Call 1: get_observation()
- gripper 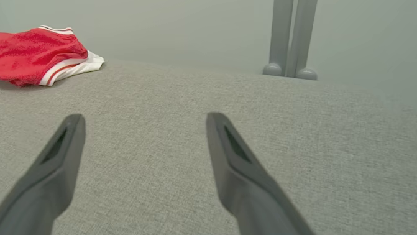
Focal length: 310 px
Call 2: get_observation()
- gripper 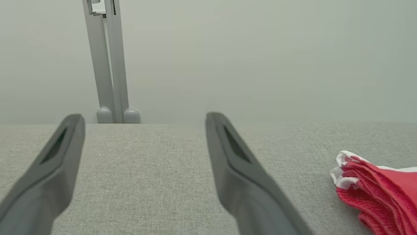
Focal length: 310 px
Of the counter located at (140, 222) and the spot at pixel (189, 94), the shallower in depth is the counter located at (140, 222).
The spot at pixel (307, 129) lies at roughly 44.6 centimeters from the camera.
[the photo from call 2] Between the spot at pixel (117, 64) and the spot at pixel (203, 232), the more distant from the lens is the spot at pixel (117, 64).
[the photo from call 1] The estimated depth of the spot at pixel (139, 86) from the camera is 40.3 centimeters.
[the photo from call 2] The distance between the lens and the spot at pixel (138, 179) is 31.9 centimeters.
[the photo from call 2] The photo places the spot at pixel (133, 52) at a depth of 66.1 centimeters.
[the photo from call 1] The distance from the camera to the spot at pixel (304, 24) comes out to 66.4 centimeters.
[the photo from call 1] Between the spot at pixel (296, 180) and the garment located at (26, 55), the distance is 41.6 centimeters.
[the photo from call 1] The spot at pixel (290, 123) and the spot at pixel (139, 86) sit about 19.0 centimeters from each other.
